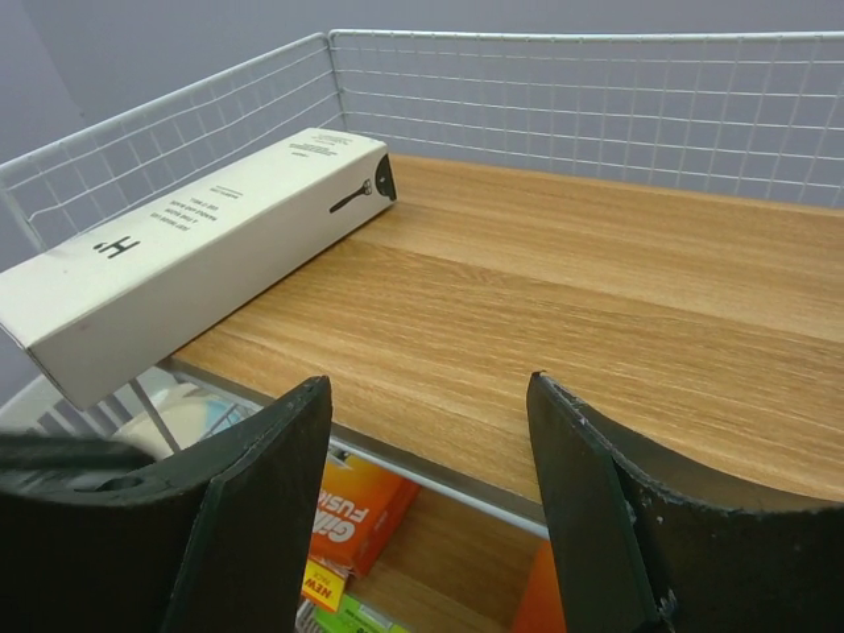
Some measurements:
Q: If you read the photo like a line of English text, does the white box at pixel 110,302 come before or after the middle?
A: before
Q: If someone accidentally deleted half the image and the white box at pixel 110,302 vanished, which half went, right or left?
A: left
